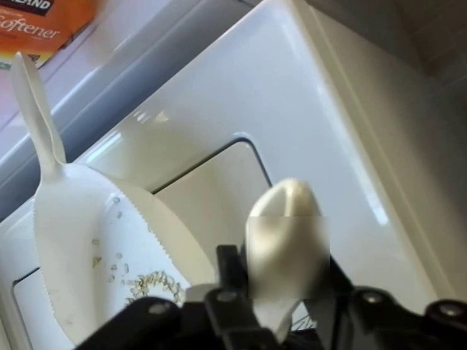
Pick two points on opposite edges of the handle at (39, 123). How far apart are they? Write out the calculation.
Actual span: about 13.8 cm
Edge pixels: (16, 53), (57, 177)
Apparent span = sqrt((57 - 16)^2 + (177 - 53)^2) = 131 px
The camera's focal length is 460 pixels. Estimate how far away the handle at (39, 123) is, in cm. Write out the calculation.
Distance from the camera = focal length * actual span / apparent span = 460 * 13.8 / 131 = 48.5 cm
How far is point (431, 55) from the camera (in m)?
1.143
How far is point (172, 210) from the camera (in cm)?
47.4
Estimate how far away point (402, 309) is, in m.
0.121
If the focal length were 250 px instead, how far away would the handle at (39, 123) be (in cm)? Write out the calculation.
Distance from the camera = focal length * actual span / apparent span = 250 * 13.8 / 131 = 26.3 cm
